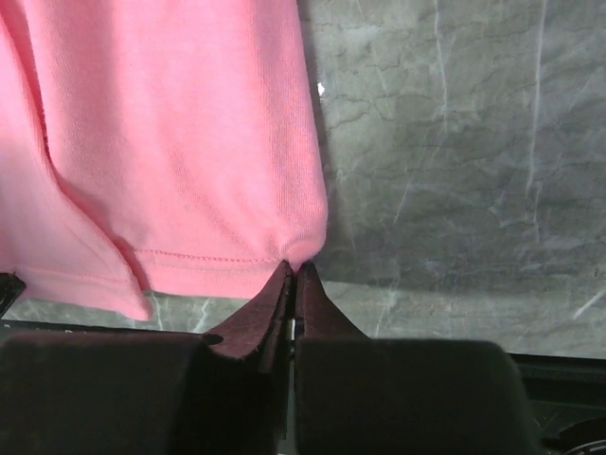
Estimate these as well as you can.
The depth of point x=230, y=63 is 10.4cm.
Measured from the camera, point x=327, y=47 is 10.1cm away.
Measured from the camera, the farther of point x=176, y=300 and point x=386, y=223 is point x=176, y=300.
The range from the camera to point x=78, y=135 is 12.9cm.
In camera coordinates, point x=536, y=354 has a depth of 15.1cm.
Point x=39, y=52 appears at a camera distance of 11.5cm.
